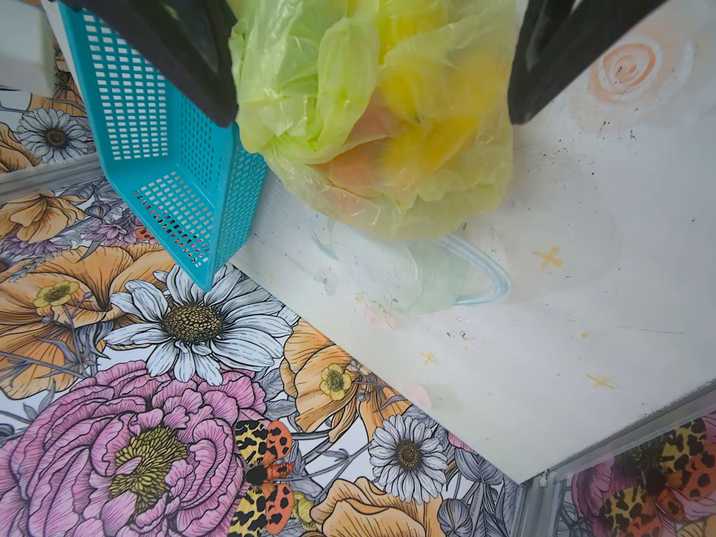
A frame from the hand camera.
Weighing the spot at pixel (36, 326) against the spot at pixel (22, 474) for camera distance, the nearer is the spot at pixel (22, 474).
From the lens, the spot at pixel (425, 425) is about 0.516 m away.
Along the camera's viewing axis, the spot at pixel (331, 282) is 0.477 m out.
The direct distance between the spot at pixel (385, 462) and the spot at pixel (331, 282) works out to 0.280 m.
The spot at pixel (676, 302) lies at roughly 0.222 m from the camera.
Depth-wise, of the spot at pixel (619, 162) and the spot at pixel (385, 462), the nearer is the spot at pixel (619, 162).
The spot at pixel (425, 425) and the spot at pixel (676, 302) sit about 0.396 m from each other.
